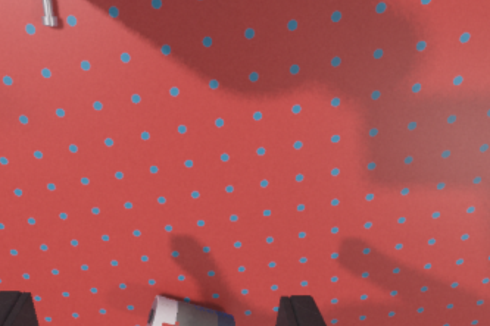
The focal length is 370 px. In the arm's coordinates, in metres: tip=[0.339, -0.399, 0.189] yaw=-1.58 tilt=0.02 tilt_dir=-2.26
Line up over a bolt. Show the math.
Bolt: pixel (47, 3)
Spot straight below the gripper: (170, 177)
Error right in the picture: about -0.048 m
Error up in the picture: about 0.081 m
Picture right, in the arm's axes = (cos(yaw), sin(yaw)) = (cos(-1.58), sin(-1.58)) = (-0.009, -1.000)
Picture up, in the arm's axes = (-sin(yaw), cos(yaw)) = (1.000, -0.009)
Move = error right * picture right + error up * picture up = -0.048 * (-0.009, -1.000) + 0.081 * (1.000, -0.009) = (0.081, 0.047) m
Target = tip + move = (0.339, -0.399) + (0.081, 0.047) = (0.420, -0.352) m
Length of the move = sqrt(0.081^2 + 0.047^2) = 0.094 m
Lined up before the move (within 0.02 m)? 0.094 >= 0.02, so no
